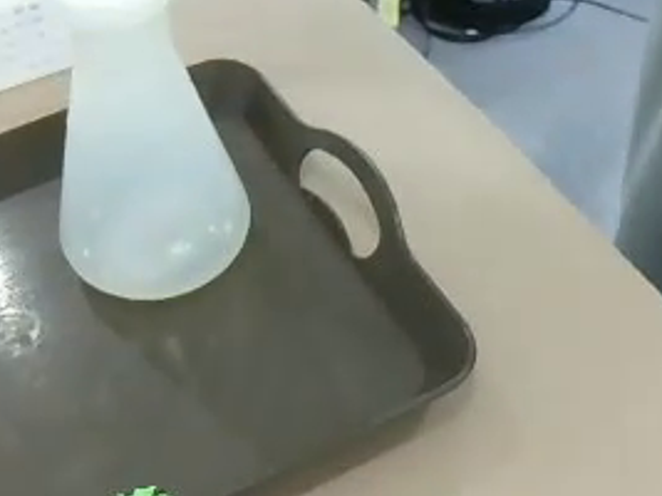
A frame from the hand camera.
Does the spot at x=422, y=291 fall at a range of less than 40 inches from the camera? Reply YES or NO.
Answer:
YES.
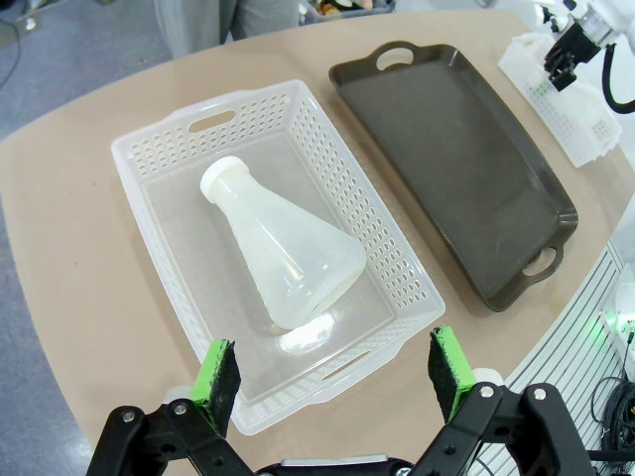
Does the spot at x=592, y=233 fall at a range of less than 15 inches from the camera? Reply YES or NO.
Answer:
NO.
